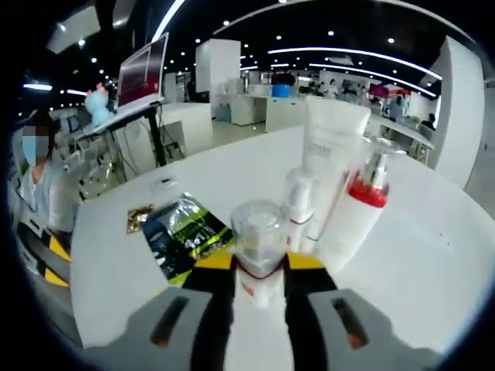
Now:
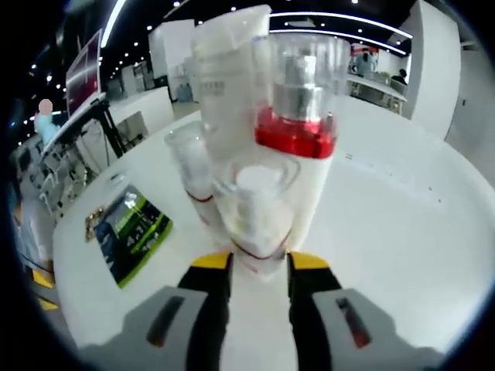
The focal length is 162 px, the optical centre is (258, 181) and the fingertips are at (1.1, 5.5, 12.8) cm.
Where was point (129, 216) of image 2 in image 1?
[188, 222]
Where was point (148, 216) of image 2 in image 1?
[210, 226]
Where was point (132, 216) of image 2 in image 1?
[192, 223]
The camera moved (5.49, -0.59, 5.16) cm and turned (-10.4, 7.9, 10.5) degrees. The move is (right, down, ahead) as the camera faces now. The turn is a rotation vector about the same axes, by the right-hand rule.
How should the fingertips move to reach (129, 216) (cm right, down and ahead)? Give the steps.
Same point in image 1: (188, 222)
Lens distortion: too large to triangulate
Depth by eye ≈ 17.8 cm
Right of the camera ≈ -19.0 cm
Down from the camera ≈ 5.3 cm
From the fingertips = (right, down, depth) - fingertips = (-19.0, 5.3, 17.8) - (1.1, 5.5, 12.8) = (-20.1, -0.2, 5.0) cm
Between the fingers? no
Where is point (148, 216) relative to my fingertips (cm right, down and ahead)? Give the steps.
Same point in image 1: (210, 226)
Lens distortion: too large to triangulate
Depth by eye ≈ 17.9 cm
Right of the camera ≈ -15.0 cm
Down from the camera ≈ 4.9 cm
From the fingertips = (right, down, depth) - fingertips = (-15.0, 4.9, 17.9) - (1.1, 5.5, 12.8) = (-16.1, -0.6, 5.1) cm
Between the fingers? no
